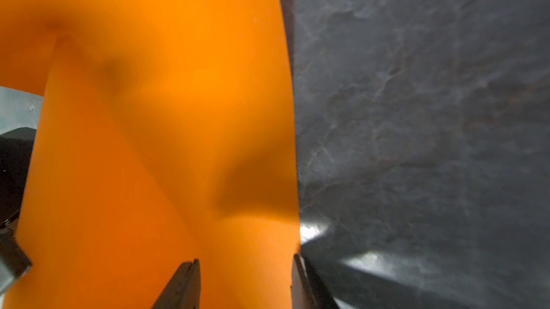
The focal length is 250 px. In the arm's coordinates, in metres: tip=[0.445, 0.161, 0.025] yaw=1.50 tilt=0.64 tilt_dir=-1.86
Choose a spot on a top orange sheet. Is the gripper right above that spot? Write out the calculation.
Top orange sheet: at (128, 22)
Going straight down, the gripper lands at: (260, 262)
Error right in the image ≈ -0.046 m
Error up in the image ≈ 0.088 m
Image right, in the arm's axes = (cos(yaw), sin(yaw)) = (cos(1.50), sin(1.50)) = (0.071, 0.997)
Image up, in the arm's axes = (-sin(yaw), cos(yaw)) = (-0.997, 0.071)
Move = error right × image right + error up × image up = -0.046 × (0.071, 0.997) + 0.088 × (-0.997, 0.071) = (-0.091, -0.040) m
Target = tip + move = (0.445, 0.161) + (-0.091, -0.040) = (0.354, 0.121) m
Distance to move = √((-0.091)² + (-0.040)²) = 0.099 m
Lined up (within 0.02 m)? 0.099 ≥ 0.02, so no
